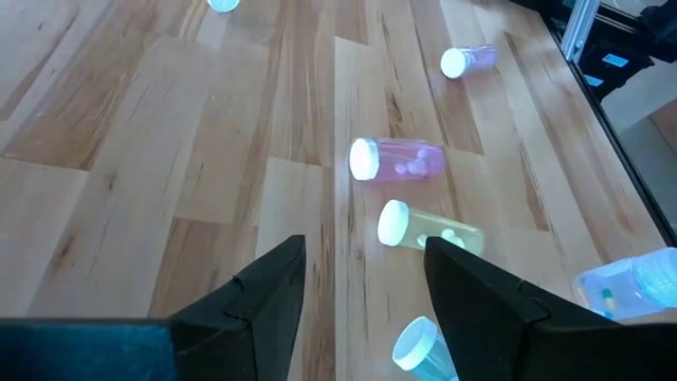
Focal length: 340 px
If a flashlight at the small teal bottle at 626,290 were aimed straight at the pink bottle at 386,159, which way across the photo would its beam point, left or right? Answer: left
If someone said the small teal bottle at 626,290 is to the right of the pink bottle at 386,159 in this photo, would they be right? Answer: yes
